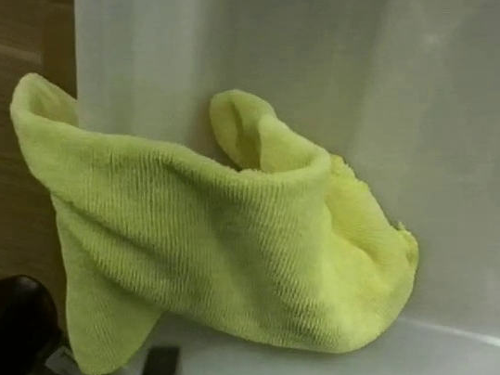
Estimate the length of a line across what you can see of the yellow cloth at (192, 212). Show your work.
Actual span ~ 16.0 cm
Edges: (56, 225), (374, 196)
Apparent span = sqrt((374 - 56)**2 + (225 - 196)**2) = 319 px
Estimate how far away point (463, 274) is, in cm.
38.0
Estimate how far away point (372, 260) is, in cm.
35.3
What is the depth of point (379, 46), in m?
0.327
